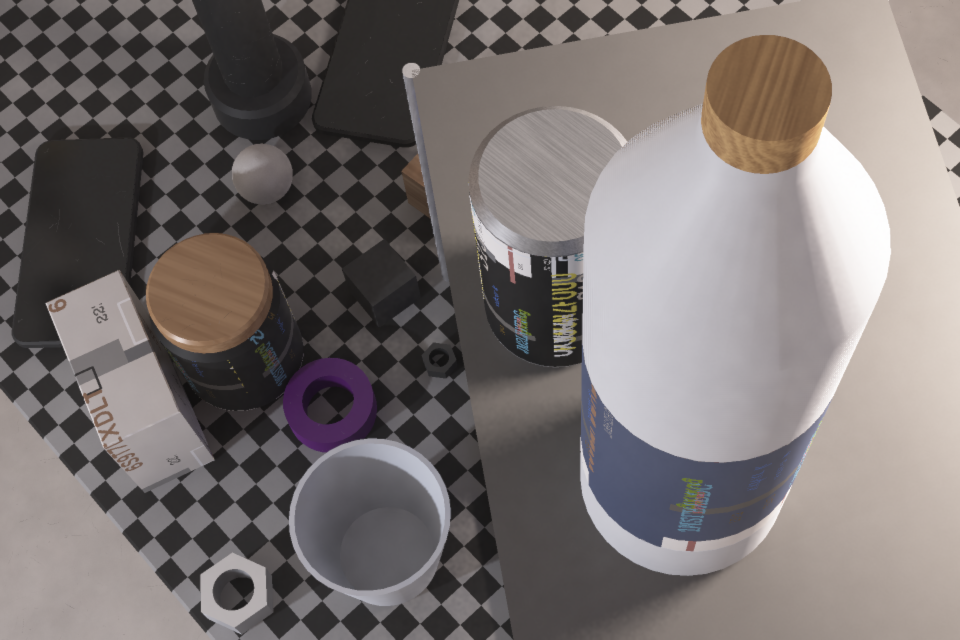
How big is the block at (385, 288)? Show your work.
True size ≈ 4.4 cm
Endpoints: (362, 255), (401, 310)
Apparent size = √((401 − 362)² + (310 − 255)²) = 67 px
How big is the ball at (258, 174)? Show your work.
True size ≈ 3.9 cm
Endpoints: (232, 174), (292, 174)
Apparent size = 292 − 232 = 60 px
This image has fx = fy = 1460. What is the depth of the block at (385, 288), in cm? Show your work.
Distance from the camera = focal length × true size / apparent size = 1460 × 4.4 / 67 = 95.9 cm
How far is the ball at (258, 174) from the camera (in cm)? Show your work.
Distance from the camera = focal length × true size / apparent size = 1460 × 3.9 / 60 = 94.9 cm
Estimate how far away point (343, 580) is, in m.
0.851
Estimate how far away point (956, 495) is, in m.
0.625
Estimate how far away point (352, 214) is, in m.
0.969
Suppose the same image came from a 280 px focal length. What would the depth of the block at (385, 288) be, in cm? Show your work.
Distance from the camera = focal length × true size / apparent size = 280 × 4.4 / 67 = 18.4 cm
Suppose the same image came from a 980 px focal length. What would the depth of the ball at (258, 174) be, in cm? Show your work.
Distance from the camera = focal length × true size / apparent size = 980 × 3.9 / 60 = 63.7 cm
